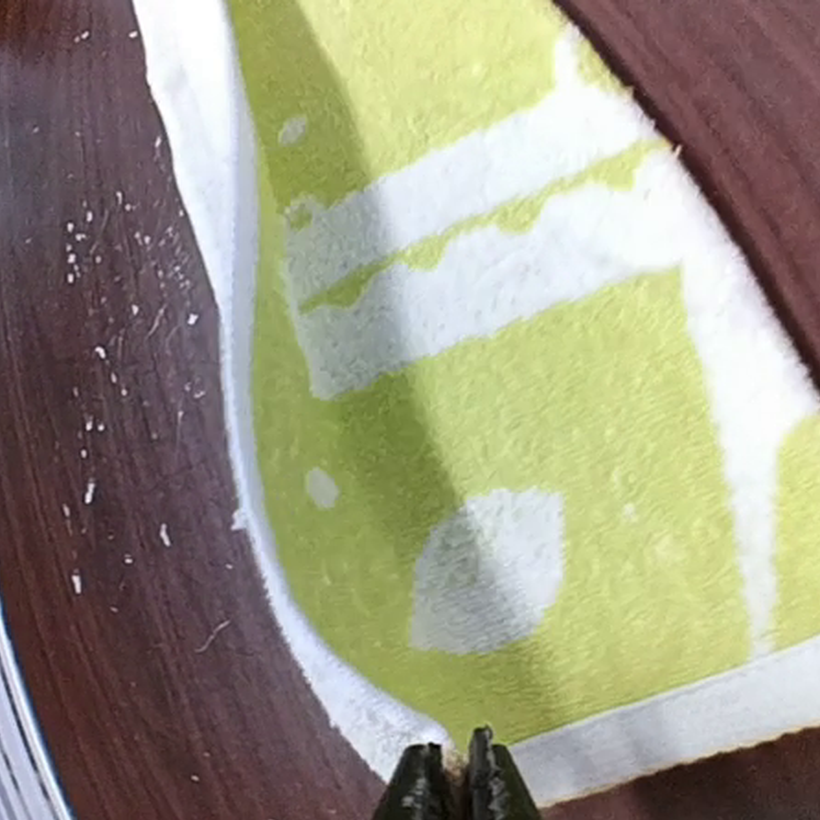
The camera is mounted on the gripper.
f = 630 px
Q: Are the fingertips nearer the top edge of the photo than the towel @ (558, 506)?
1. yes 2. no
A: 2.
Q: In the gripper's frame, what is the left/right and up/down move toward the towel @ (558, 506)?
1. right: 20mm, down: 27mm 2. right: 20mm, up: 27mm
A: 2.
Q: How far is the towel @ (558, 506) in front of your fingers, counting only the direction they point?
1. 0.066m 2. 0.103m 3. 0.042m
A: 3.
